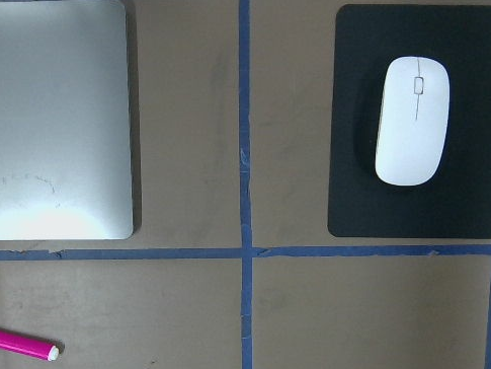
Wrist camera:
<question>The white mouse: how wide?</question>
<answer>59mm</answer>
